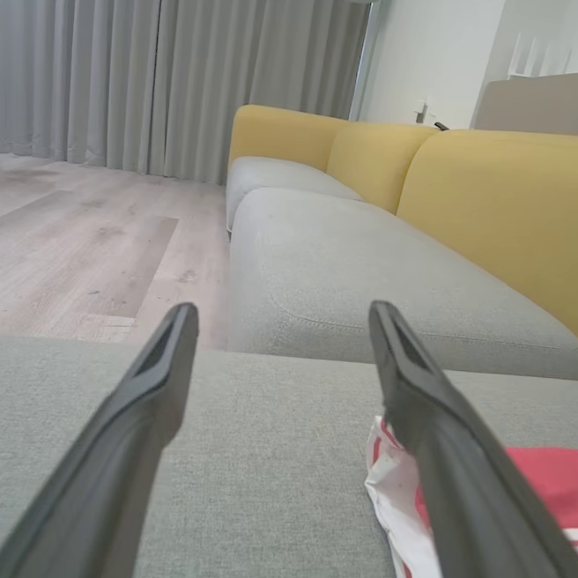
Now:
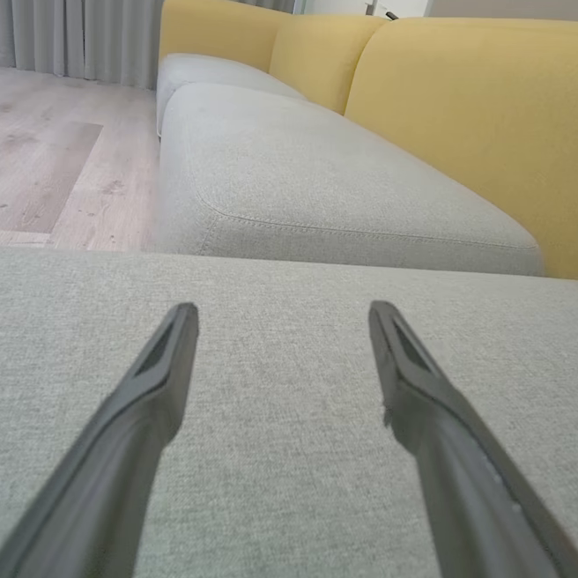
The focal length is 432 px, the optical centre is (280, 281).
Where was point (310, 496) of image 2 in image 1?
[370, 543]
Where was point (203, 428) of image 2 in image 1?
[296, 492]
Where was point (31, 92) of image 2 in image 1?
[118, 188]
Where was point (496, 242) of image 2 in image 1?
[539, 344]
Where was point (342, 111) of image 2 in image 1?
[394, 211]
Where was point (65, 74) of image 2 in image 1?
[147, 172]
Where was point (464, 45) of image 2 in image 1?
[506, 158]
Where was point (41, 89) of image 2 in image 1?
[127, 186]
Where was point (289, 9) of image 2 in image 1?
[346, 115]
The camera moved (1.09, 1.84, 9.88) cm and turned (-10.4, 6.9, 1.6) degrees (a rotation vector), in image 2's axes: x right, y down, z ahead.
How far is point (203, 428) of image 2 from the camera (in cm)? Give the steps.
In image 1: (296, 492)
Lens distortion: small
Corrected for the turn = (296, 492) rotated by (10.4, -6.9, -1.6) degrees = (249, 402)
Disparity in x = 249 − 203 = 46 px
Pixels from centre = 249 − 280 = -31 px
Depth = (focal length × move right − pixels from centre × move ahead) / disparity = (432 × 1.09 − (-31) × 9.88) / 46 = (470.88 − (-306.28)) / 46 = 777.16 / 46 = 16.9 cm
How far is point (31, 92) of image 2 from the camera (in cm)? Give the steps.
In image 1: (118, 188)
Lens distortion: small
Corrected for the turn = (118, 188) rotated by (10.4, -6.9, -1.6) degrees = (39, 99)
Disparity in x = 39 − 31 = 8 px, too small to triangulate
Depth ≈ 234.5 cm
